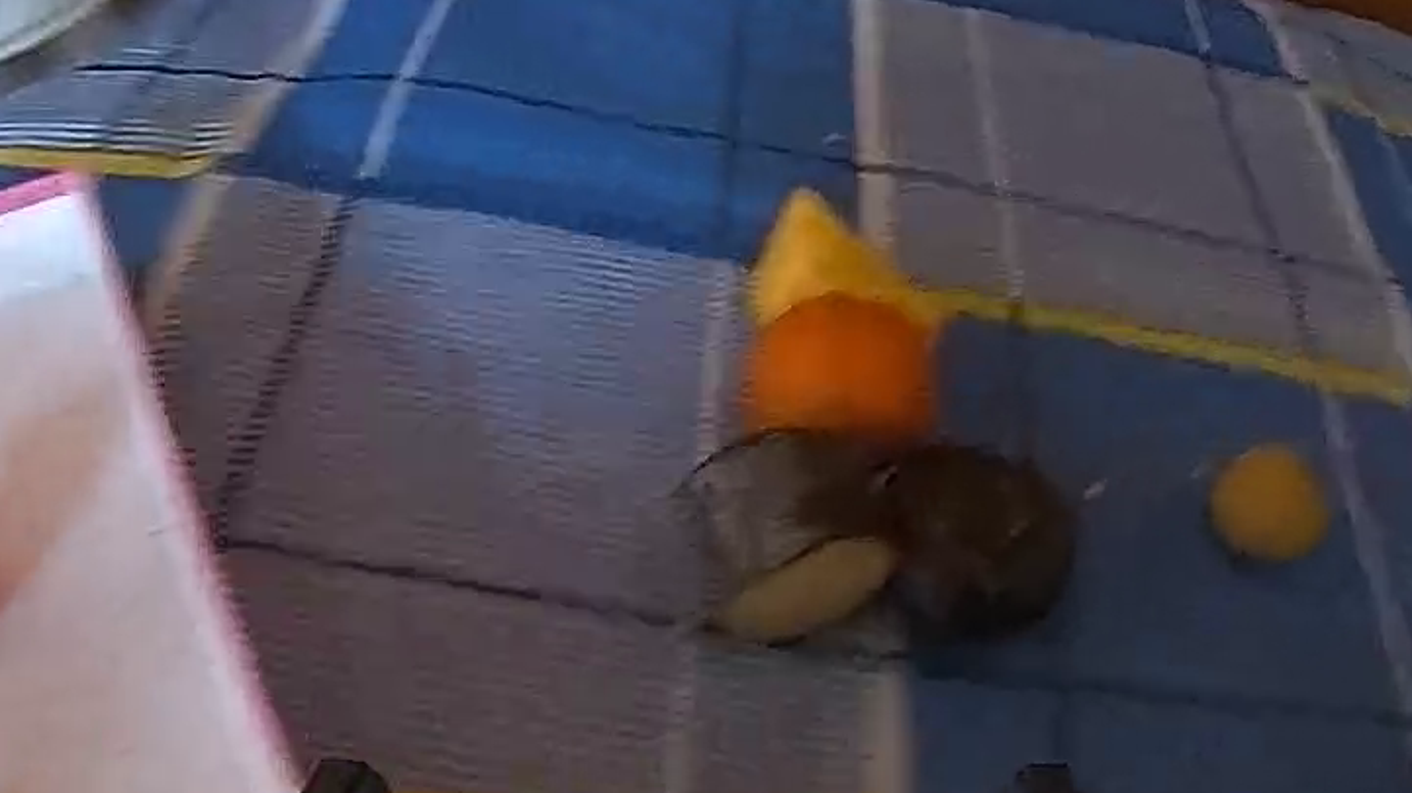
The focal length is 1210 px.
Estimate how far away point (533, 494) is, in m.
0.245
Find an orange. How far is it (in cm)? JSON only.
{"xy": [833, 367], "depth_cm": 23.9}
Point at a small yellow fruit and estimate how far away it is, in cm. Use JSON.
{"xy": [1268, 508], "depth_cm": 25.3}
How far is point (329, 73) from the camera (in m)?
0.324
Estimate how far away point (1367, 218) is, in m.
0.359
